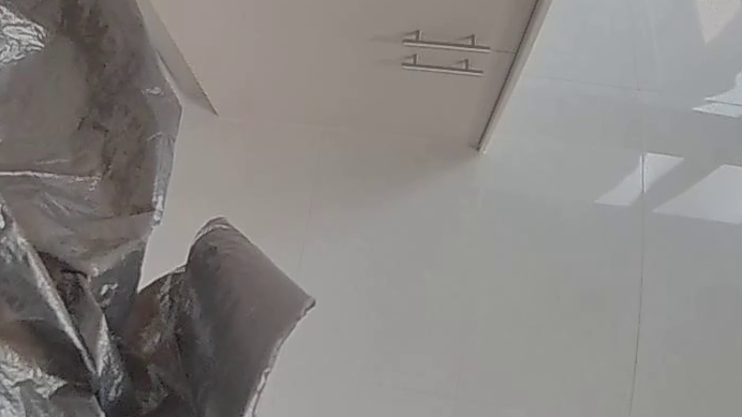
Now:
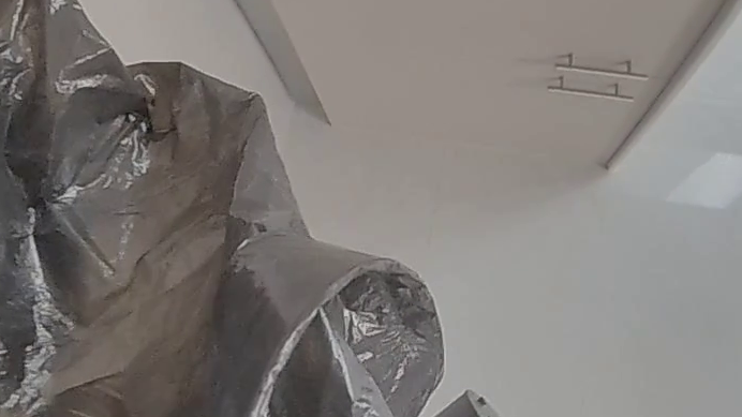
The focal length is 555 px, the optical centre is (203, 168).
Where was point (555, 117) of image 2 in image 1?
[419, 98]
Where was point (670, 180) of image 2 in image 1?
[541, 160]
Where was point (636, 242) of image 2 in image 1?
[507, 218]
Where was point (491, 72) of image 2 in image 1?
[349, 53]
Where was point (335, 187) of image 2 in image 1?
[220, 173]
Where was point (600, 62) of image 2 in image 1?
[446, 38]
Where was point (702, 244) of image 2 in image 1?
[574, 219]
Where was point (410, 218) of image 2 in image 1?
[289, 200]
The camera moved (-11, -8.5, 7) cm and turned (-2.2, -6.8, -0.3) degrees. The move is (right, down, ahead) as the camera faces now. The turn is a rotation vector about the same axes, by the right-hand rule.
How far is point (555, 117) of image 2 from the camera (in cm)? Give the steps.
In image 1: (419, 98)
Lens distortion: too large to triangulate
Estimated depth ≈ 97.1 cm
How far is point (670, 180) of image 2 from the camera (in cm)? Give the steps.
In image 1: (541, 160)
Lens distortion: too large to triangulate
Estimated depth ≈ 100.8 cm
